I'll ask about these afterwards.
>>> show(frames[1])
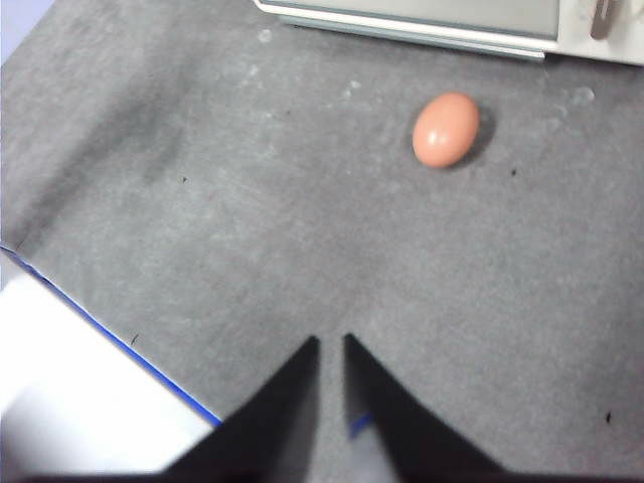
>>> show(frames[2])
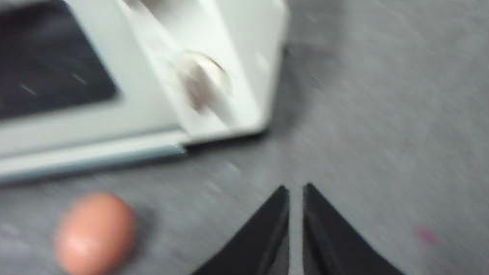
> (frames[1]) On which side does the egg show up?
Right.
